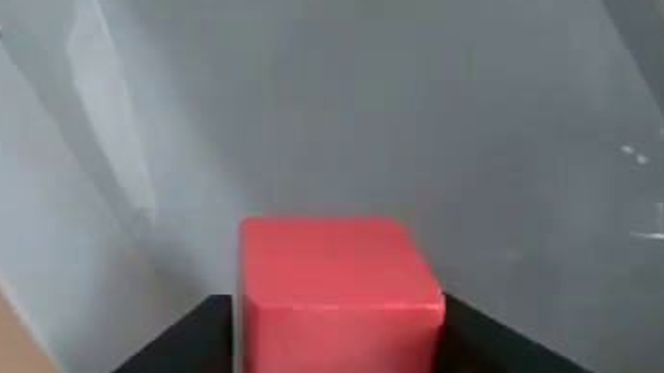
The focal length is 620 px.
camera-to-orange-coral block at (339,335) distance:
3.6 inches
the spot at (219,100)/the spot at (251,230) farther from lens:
The spot at (219,100)
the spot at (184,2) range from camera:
5.9 inches
